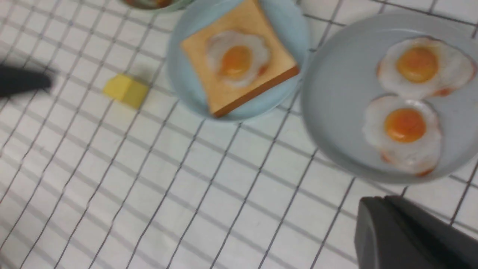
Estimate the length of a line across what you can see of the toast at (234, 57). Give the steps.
Real size ≈ 10.6 cm
Endpoints: (199, 77), (275, 34)
Size in pixels = sqrt((275 - 199)^2 + (77 - 34)^2) = 87 px
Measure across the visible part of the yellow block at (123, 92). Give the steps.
Real size ≈ 3.4 cm
Endpoints: (120, 101), (131, 78)
Size in pixels = sqrt((131 - 120)^2 + (101 - 78)^2) = 25 px
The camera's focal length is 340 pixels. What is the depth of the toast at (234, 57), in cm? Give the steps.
Depth = focal length * real size / size in pixels = 340 * 10.6 / 87 = 41.4 cm
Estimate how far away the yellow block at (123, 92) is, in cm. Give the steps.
Depth = focal length * real size / size in pixels = 340 * 3.4 / 25 = 46.2 cm
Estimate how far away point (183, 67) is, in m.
0.448
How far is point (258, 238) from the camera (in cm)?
37.9
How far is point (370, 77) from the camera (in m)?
0.375
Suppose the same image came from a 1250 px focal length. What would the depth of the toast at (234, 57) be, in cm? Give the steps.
Depth = focal length * real size / size in pixels = 1250 * 10.6 / 87 = 152.3 cm
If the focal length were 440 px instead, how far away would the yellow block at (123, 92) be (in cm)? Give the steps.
Depth = focal length * real size / size in pixels = 440 * 3.4 / 25 = 59.8 cm
